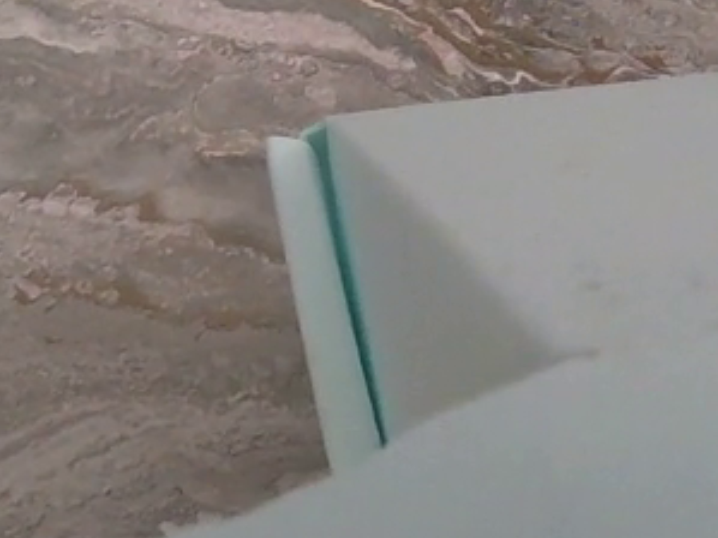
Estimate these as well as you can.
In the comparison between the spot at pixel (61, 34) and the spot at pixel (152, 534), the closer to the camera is the spot at pixel (152, 534).
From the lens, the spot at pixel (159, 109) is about 20.0 centimeters away.
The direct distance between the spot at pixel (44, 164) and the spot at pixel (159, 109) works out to 2.4 centimeters.
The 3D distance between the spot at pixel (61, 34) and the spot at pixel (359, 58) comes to 6.1 centimeters.
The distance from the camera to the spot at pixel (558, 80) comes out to 20.6 centimeters.
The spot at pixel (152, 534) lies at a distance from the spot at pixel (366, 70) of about 10.6 centimeters.
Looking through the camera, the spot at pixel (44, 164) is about 19.2 centimeters away.
